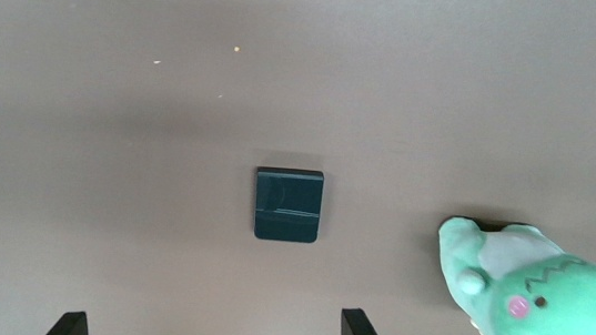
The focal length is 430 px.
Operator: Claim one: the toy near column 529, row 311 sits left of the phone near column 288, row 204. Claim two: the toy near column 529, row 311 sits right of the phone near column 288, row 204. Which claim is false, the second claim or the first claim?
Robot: the first claim
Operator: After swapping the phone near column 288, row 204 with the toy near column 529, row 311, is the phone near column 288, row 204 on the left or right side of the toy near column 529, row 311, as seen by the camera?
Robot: right
